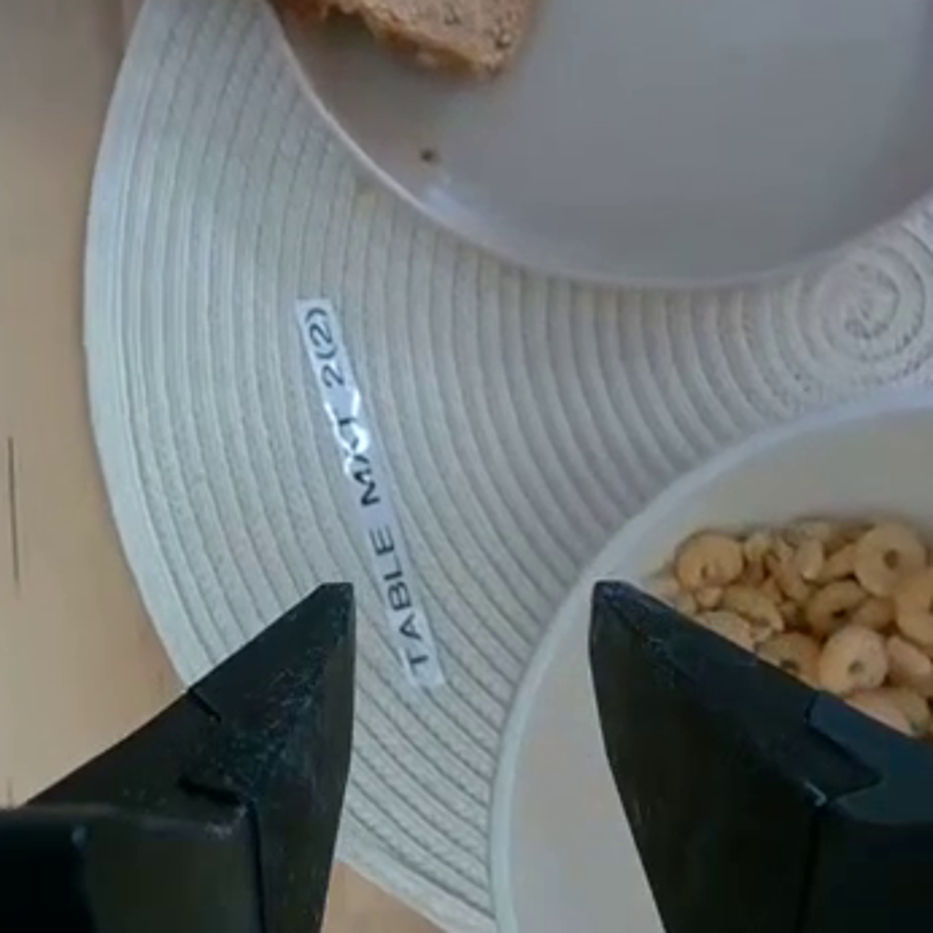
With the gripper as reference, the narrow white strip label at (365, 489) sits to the left.
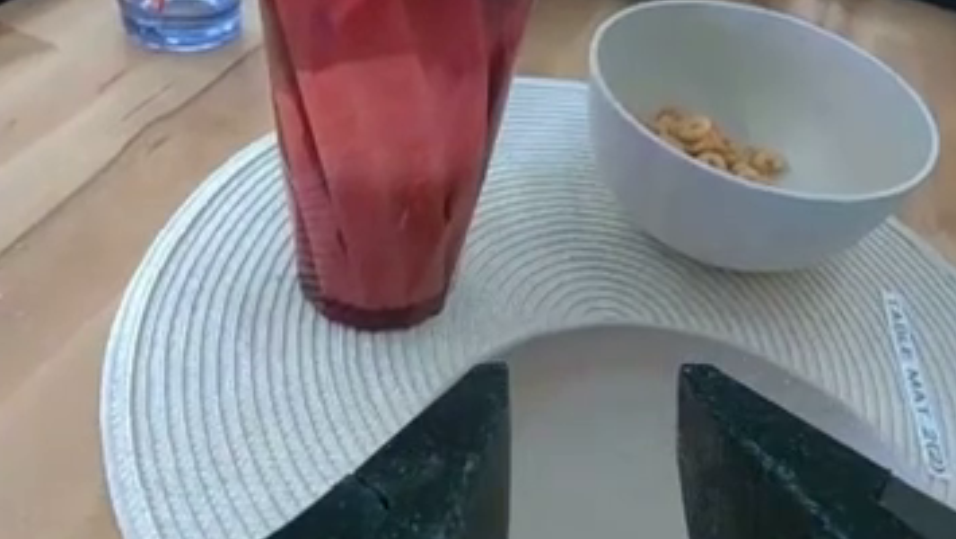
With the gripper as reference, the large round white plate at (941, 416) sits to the right.
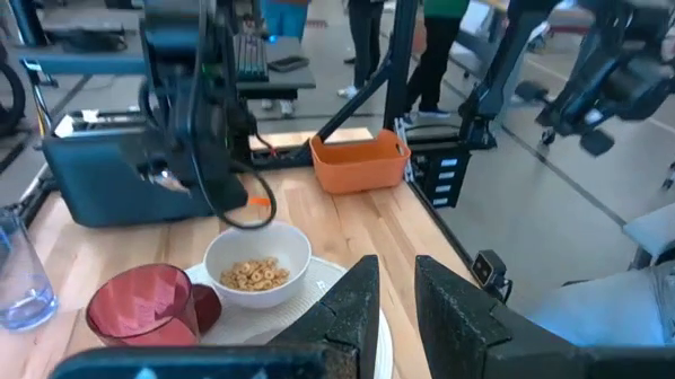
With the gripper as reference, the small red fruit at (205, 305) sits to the left.
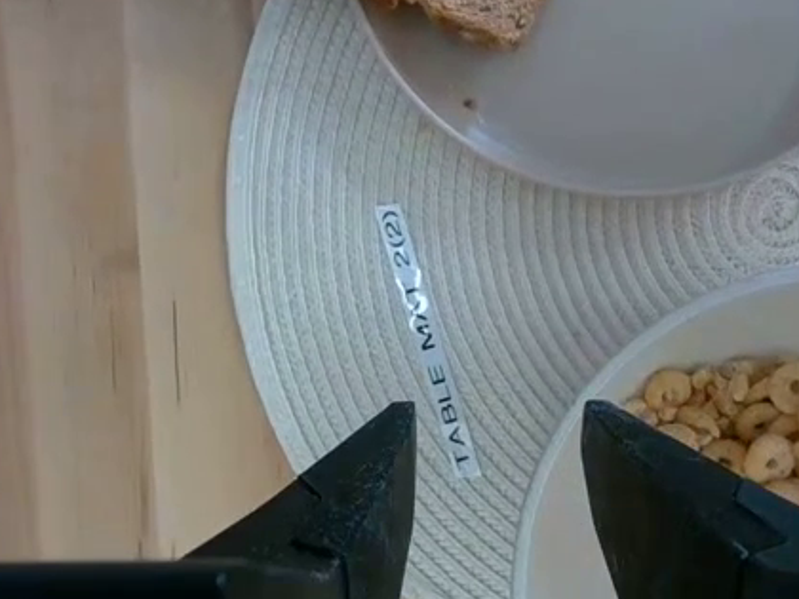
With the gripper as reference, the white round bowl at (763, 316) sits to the right.
